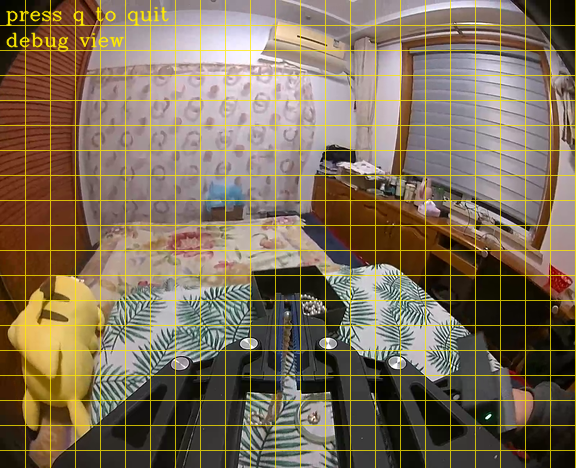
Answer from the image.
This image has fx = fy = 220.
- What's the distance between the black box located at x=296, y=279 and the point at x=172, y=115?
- Approximately 1937 millimetres
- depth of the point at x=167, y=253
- Approximately 1018 millimetres
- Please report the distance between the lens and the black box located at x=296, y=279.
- Approximately 425 millimetres
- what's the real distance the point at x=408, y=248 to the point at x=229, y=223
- Approximately 1242 millimetres
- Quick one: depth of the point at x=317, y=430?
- Approximately 196 millimetres
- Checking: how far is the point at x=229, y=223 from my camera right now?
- Approximately 1437 millimetres
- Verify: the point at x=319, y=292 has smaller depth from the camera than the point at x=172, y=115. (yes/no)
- Yes
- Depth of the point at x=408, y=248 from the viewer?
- Approximately 1384 millimetres
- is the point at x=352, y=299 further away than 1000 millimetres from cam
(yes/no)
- No
